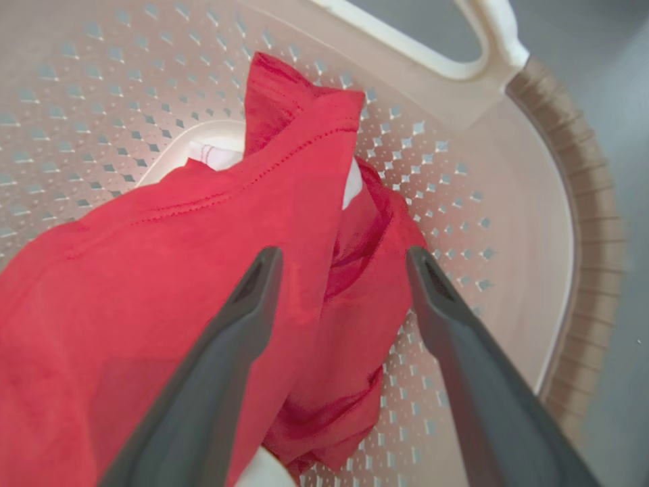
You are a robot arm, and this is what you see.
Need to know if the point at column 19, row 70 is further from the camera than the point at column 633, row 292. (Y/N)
N

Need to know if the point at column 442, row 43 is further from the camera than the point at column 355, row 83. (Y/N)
Y

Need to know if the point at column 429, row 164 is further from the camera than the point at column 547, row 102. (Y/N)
Y

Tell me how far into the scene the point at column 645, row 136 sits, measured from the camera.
24.6 centimeters

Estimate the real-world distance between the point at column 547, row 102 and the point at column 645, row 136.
27.4 centimeters

